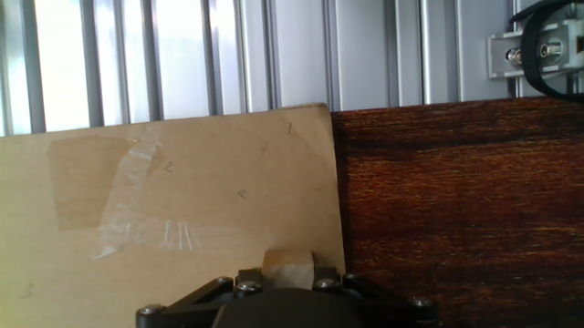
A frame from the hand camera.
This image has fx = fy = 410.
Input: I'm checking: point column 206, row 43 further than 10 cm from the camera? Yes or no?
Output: yes
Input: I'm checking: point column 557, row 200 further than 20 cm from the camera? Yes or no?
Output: yes
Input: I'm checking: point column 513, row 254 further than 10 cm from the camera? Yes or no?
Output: yes
